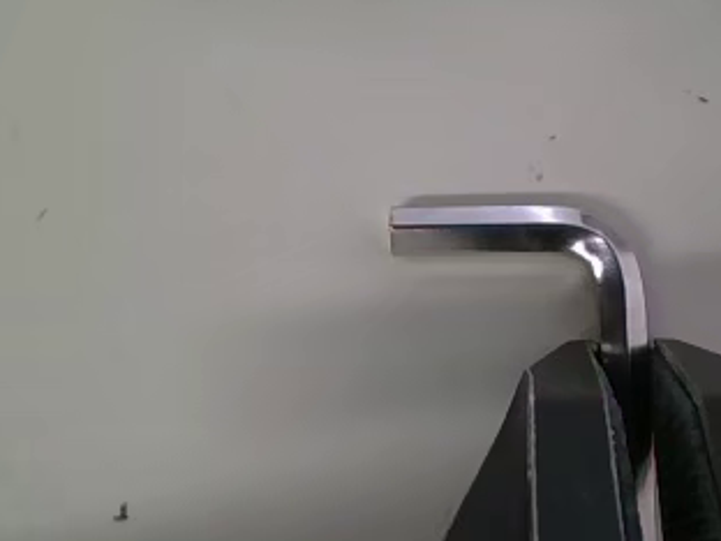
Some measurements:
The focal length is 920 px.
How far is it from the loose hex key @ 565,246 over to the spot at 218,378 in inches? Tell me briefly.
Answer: About 1.7 in.
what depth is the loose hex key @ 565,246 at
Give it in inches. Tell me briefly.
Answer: 4.1 in.
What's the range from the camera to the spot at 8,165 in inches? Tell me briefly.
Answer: That's 4.6 in.
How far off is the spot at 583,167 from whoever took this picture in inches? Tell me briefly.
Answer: 4.2 in, roughly.
